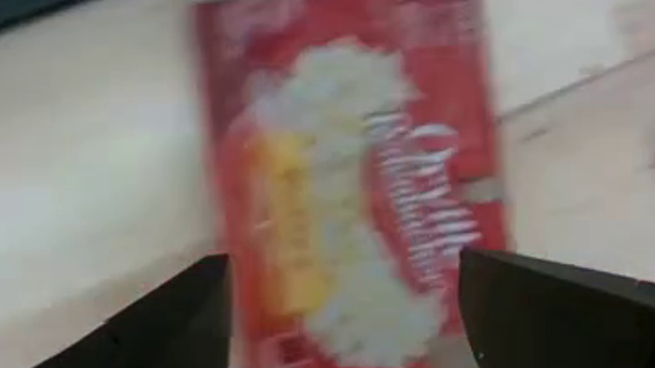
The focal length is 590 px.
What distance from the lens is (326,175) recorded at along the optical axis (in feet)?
0.63

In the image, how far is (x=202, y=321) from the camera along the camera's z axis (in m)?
0.09

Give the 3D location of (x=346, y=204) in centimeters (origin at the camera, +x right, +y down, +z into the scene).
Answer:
(0.6, 0.7, 19.3)

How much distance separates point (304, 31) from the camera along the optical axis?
0.19 metres

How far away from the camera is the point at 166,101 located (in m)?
0.19

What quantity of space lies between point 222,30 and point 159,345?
0.454 ft

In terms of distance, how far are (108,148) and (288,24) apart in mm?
73

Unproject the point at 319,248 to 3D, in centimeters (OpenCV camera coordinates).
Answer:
(-0.3, 2.1, 19.3)

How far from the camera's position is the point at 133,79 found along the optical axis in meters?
0.19

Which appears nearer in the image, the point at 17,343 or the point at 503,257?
the point at 503,257

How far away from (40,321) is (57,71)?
0.266 ft

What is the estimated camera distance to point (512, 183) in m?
0.21

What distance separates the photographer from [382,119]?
0.20m

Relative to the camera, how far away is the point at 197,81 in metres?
0.19

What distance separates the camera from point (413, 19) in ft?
0.65

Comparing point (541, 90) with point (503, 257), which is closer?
point (503, 257)

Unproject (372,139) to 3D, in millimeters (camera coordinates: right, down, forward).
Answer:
(14, -15, 195)

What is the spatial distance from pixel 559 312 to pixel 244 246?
4.97 inches

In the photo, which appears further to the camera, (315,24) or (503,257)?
(315,24)

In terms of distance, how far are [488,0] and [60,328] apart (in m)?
0.18

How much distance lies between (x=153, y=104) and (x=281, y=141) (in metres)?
0.04
